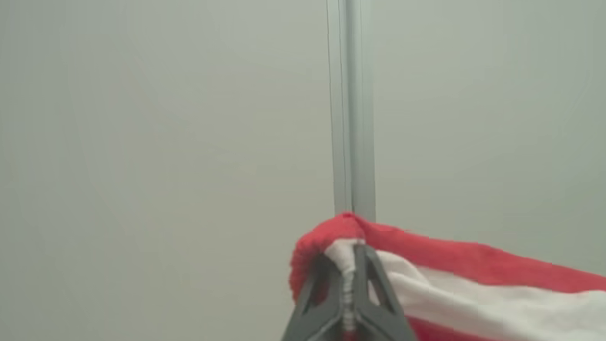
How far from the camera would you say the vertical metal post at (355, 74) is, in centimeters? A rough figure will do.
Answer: 58 centimeters
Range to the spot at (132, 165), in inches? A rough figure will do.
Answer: 19 inches
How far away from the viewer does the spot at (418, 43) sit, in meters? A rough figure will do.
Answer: 0.62 meters
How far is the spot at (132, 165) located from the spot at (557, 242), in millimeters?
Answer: 787 millimeters
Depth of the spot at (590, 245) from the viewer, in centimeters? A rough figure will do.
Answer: 75 centimeters
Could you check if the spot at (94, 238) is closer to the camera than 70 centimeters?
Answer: Yep
